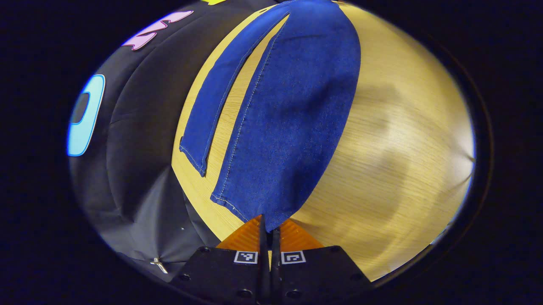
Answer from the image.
sensor-to-spot at 286,145 distance	14.7 centimetres
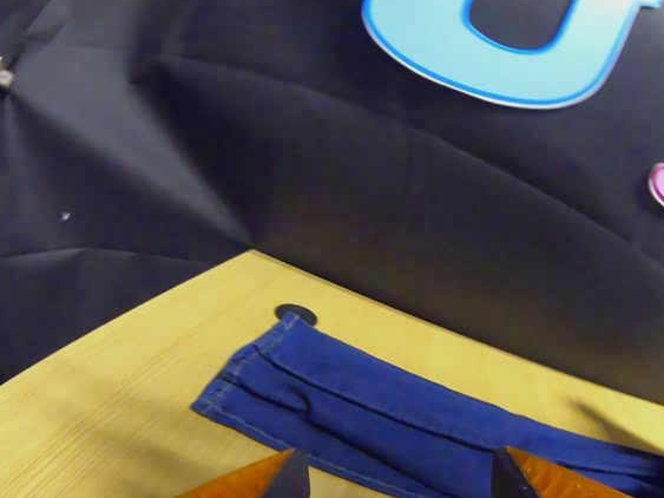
sensor-to-spot at 228,107 distance	47.6 centimetres
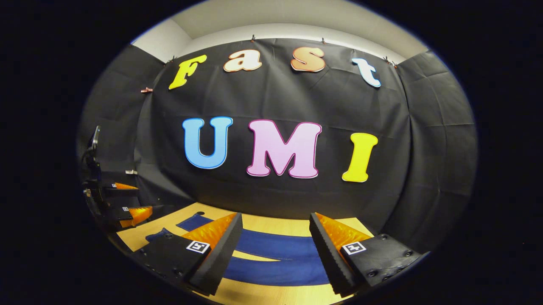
sensor-to-spot at 378,152 distance	60.4 centimetres
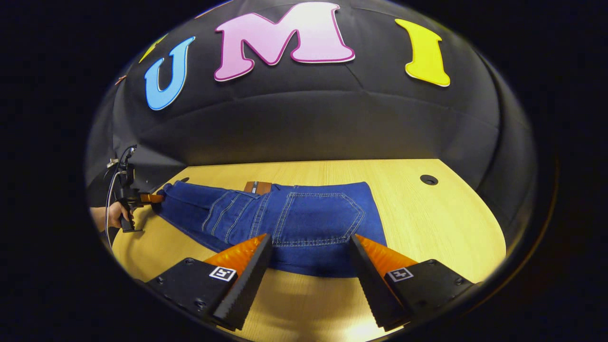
sensor-to-spot at 401,224 distance	23.4 centimetres
